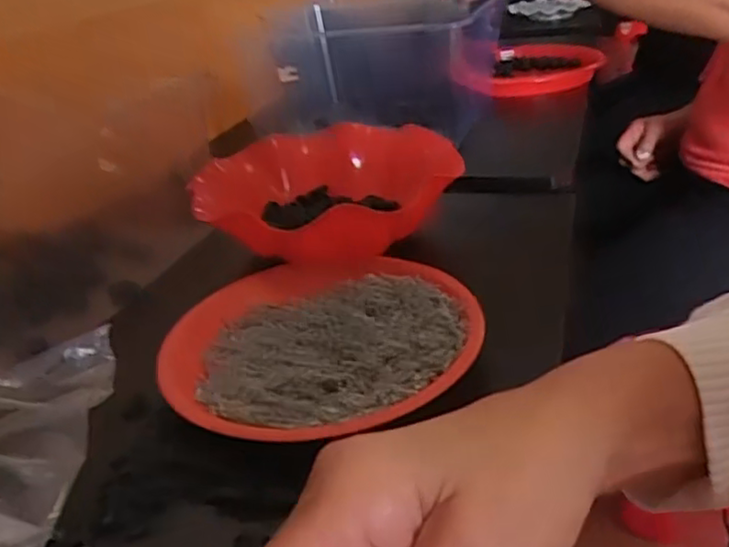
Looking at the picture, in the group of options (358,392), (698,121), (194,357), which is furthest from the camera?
(698,121)

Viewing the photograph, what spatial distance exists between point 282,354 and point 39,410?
14.4 cm

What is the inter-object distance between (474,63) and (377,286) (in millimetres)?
776

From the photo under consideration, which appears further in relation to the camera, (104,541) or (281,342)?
(281,342)

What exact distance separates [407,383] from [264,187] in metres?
0.336

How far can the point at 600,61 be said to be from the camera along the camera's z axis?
101.0cm

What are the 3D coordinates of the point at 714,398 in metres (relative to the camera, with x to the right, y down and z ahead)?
(0.130, 0.046, 0.247)

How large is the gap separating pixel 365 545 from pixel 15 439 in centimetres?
27.9

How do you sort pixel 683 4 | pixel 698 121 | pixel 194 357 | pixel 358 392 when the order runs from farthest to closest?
1. pixel 698 121
2. pixel 683 4
3. pixel 194 357
4. pixel 358 392

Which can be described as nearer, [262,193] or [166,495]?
[166,495]

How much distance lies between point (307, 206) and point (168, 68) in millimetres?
722

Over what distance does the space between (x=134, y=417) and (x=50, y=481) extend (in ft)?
0.229

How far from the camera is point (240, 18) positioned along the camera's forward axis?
3.691 ft

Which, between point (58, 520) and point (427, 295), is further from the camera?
point (427, 295)

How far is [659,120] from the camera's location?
1130mm

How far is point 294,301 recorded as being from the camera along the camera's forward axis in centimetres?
46.9

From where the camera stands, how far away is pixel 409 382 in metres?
0.368

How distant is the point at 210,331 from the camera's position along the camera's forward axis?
0.447 m

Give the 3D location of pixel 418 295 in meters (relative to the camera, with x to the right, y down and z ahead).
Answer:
(0.035, 0.014, 0.430)

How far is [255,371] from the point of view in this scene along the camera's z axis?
400mm

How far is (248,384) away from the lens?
38.5 cm

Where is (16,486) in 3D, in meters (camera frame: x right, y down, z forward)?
(-0.178, 0.109, 0.339)

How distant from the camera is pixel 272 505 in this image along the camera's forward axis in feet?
1.077
